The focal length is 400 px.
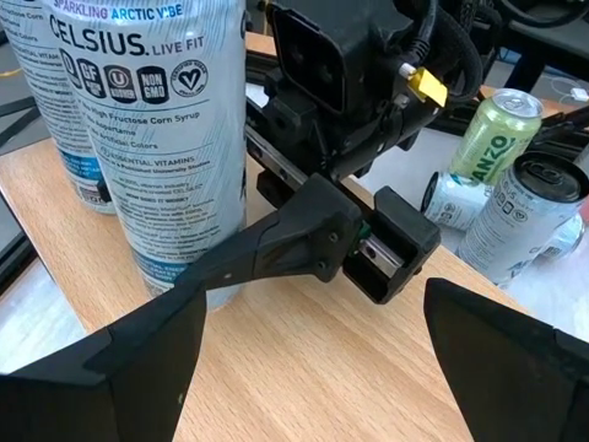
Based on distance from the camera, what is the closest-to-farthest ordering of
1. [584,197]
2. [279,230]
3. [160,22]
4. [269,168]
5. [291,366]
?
[160,22] → [279,230] → [291,366] → [269,168] → [584,197]

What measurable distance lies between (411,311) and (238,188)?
0.125 meters

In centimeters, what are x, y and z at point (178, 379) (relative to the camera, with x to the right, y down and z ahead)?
(-2.5, 3.5, 8.5)

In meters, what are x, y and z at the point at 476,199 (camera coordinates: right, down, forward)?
(0.194, -0.023, 0.432)

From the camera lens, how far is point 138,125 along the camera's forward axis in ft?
0.373

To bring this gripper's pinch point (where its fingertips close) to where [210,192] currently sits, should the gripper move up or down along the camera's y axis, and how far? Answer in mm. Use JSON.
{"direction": "up", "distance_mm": 31}

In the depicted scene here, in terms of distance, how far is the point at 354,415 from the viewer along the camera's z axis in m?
0.180

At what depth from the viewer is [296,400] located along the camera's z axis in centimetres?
18.2

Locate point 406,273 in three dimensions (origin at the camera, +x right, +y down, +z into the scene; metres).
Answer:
(0.049, 0.023, 0.179)

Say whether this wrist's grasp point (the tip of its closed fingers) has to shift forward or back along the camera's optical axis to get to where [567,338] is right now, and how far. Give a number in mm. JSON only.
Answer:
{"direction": "back", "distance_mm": 38}

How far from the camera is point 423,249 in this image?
0.549 ft

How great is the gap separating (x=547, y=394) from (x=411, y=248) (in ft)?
0.357

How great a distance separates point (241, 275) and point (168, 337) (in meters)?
0.087

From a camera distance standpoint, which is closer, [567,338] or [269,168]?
[567,338]

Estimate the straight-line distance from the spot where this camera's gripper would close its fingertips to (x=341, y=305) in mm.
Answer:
113

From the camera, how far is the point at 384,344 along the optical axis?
0.675 ft

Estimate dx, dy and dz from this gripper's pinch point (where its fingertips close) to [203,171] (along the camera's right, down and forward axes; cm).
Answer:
(-3.6, -3.7, 2.4)

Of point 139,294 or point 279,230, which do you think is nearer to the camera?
point 279,230

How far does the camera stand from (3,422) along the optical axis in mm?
38

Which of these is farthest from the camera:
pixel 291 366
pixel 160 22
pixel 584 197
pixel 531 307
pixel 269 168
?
pixel 531 307

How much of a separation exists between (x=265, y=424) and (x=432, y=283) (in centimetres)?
11.1

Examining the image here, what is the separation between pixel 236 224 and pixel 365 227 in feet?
0.183

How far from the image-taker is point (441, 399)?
0.616ft

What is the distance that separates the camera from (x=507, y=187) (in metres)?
0.310

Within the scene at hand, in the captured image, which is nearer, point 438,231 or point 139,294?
point 438,231

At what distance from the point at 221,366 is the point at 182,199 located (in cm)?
9.2

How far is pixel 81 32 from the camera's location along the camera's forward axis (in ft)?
0.311
